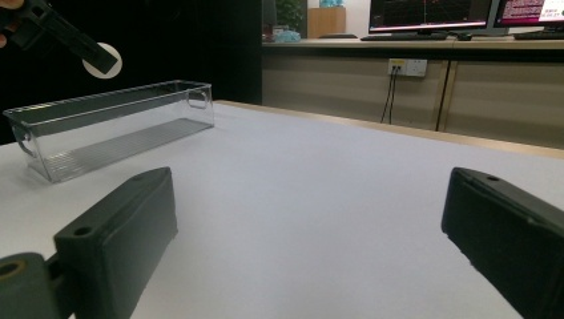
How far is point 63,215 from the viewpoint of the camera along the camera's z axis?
0.275m

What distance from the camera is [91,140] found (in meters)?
0.348

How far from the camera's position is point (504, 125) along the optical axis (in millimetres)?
1307

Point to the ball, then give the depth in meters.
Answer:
[115,69], 0.332 meters

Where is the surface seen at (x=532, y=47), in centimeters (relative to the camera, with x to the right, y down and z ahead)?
(99.2, -44.3, 113.5)

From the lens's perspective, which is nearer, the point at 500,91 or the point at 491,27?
the point at 500,91

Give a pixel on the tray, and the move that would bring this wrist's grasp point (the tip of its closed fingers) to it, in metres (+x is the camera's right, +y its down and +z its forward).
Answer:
(113,125), offset (-0.223, -0.049, 0.254)

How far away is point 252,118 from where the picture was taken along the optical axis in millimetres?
538

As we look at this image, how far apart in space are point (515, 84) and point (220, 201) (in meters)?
1.477

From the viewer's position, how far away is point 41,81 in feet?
2.636

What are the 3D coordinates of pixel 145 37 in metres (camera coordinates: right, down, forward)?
(-0.467, -0.417, 0.987)

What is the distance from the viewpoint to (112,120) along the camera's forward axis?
1.190 ft

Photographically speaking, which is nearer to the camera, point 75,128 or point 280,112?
point 75,128

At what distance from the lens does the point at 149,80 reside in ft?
3.382

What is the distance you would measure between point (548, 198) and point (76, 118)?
1.615 feet

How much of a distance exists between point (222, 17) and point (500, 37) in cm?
129.7

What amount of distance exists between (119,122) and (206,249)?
0.789 feet

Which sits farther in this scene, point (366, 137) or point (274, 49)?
point (274, 49)

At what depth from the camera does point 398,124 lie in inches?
61.95
